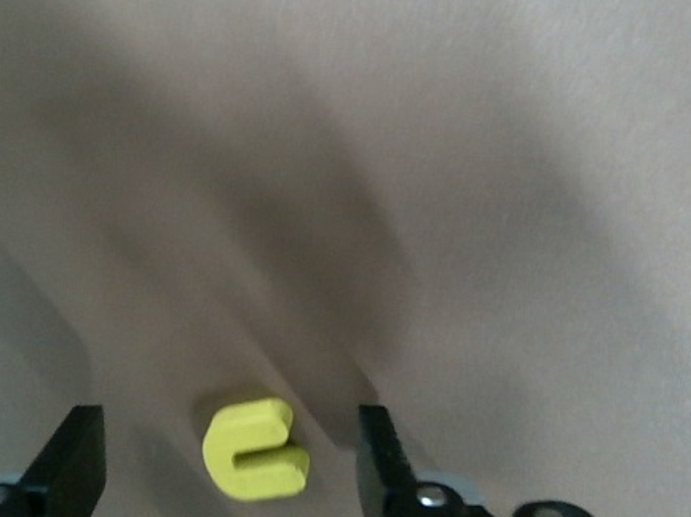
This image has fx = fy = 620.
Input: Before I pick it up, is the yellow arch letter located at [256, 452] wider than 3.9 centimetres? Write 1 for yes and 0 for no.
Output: 0
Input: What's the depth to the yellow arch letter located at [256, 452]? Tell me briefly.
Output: It's about 16.1 centimetres away.
